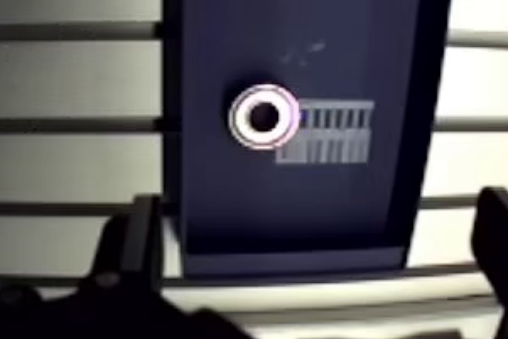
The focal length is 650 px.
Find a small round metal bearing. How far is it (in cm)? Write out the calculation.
Position in the image: (264, 113)
Endpoints: (228, 117), (299, 117)
Span in pixels = 299 - 228 = 71 px
Actual span ≈ 3.5 cm
Depth = focal length * actual span / span in pixels = 650 * 3.5 / 71 = 32.0 cm
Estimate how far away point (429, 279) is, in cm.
38.9
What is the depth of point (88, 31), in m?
0.315
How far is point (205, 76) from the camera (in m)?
0.317
